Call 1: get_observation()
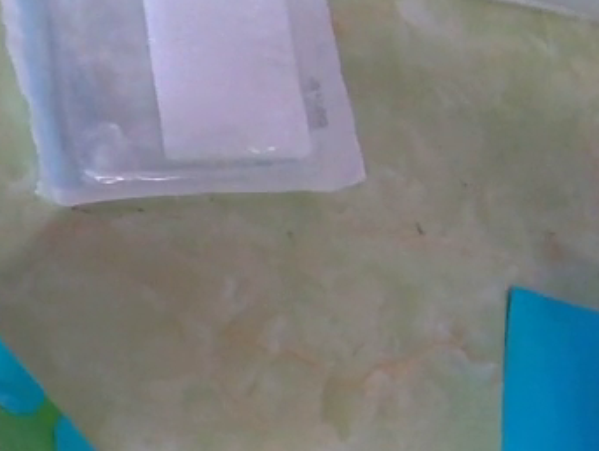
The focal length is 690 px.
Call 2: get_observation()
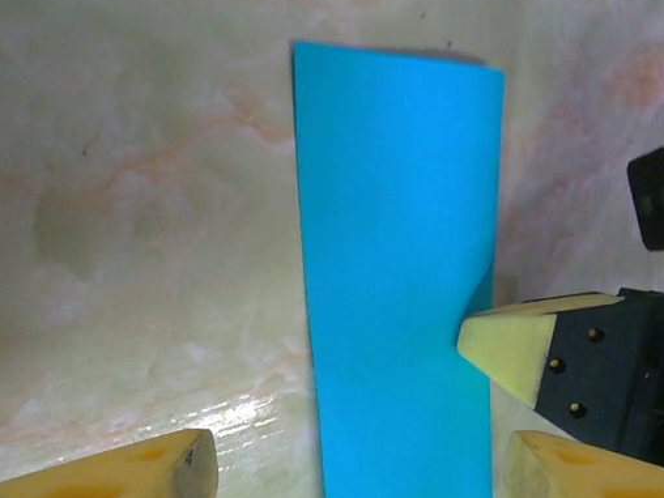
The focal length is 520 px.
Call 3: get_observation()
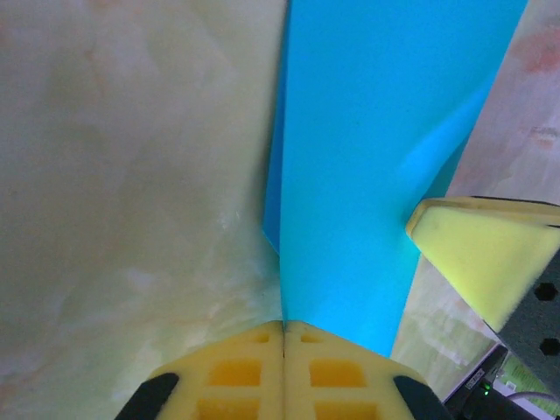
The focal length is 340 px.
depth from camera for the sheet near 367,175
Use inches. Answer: 4.0 in.
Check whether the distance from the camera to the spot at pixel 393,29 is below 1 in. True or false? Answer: False.
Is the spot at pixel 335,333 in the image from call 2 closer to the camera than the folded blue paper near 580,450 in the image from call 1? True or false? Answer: True.
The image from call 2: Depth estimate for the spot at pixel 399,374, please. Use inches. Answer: 7.5 in.
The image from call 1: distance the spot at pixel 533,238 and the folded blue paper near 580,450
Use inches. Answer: 3.2 in.
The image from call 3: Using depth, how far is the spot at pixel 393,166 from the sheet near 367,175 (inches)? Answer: 0.5 in.
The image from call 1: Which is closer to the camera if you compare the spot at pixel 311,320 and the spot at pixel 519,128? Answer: The spot at pixel 311,320.
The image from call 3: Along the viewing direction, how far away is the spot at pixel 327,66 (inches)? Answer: 3.0 in.
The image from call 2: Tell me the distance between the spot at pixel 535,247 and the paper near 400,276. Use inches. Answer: 3.8 in.
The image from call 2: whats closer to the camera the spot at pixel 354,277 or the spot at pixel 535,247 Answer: The spot at pixel 354,277.
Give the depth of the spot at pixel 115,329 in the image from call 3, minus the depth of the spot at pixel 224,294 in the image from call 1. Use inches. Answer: -5.5 in.
